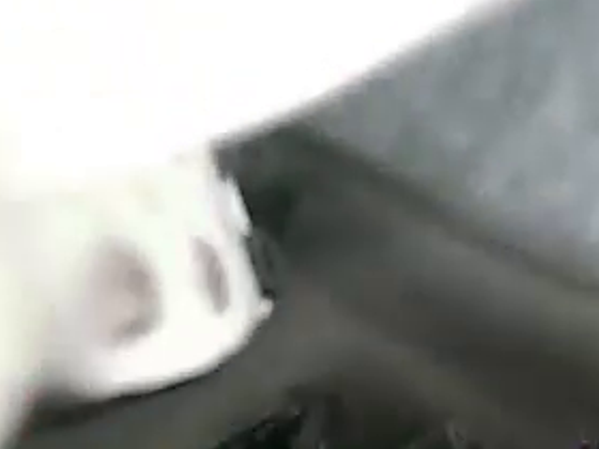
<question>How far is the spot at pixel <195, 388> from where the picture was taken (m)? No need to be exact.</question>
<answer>0.14 metres</answer>
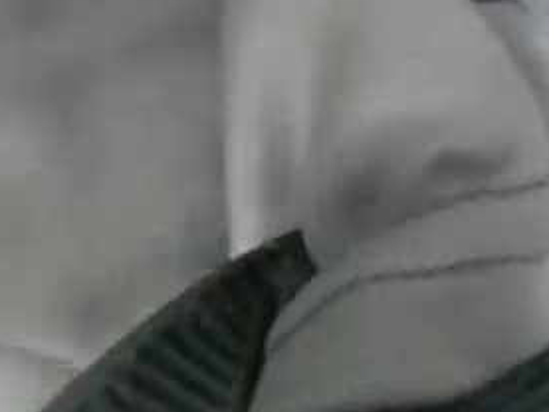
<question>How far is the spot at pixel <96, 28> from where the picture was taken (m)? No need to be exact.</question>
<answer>0.14 metres</answer>
